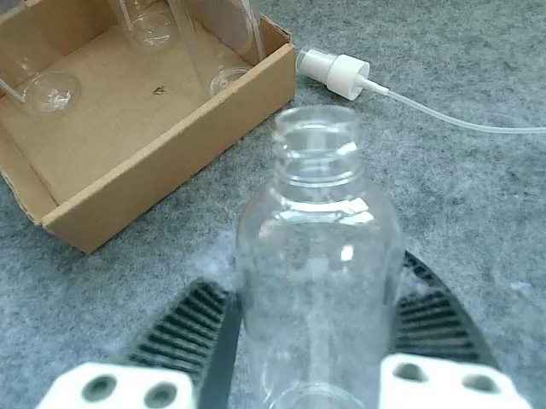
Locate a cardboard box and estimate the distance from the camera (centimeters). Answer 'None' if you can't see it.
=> column 171, row 163, 19.6 centimetres
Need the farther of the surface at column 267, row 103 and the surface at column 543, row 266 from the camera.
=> The surface at column 267, row 103.
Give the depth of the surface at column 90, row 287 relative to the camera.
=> Roughly 19.7 centimetres.
